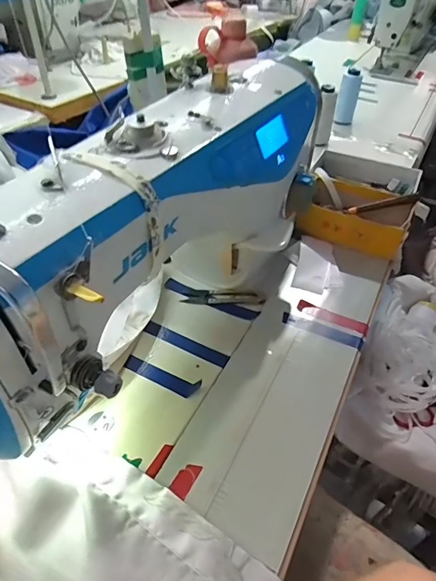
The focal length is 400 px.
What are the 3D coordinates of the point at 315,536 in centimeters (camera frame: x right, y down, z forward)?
(11.4, 28.8, 47.5)

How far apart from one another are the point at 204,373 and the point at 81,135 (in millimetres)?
822

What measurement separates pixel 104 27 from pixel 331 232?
121.4 cm

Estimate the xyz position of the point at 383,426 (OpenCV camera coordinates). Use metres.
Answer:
(0.261, 0.215, 0.639)

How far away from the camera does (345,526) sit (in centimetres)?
47.9

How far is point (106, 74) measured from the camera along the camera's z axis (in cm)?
116.2

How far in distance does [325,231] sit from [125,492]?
40.8 centimetres

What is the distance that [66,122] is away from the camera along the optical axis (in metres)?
0.998

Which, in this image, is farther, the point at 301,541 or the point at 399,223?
the point at 399,223

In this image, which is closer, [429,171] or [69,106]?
[69,106]

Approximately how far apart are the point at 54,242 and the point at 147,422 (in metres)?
0.221

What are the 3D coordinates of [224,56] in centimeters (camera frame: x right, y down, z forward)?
(0.9, -31.9, 55.2)

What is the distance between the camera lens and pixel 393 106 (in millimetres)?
1195

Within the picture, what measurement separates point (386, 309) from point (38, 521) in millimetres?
727

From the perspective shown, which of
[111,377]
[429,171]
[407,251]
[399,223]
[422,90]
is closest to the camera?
[111,377]

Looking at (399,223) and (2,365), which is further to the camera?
(399,223)

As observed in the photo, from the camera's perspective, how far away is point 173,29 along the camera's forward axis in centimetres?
163.8

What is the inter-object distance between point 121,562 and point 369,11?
1907 millimetres

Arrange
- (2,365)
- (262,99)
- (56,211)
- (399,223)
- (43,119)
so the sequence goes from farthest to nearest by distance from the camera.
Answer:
(43,119) > (399,223) > (262,99) > (56,211) > (2,365)

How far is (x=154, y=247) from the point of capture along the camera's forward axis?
29.5 cm

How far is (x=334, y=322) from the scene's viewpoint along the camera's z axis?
1.554ft

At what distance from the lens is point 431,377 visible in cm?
70.4

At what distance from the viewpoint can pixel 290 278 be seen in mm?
530
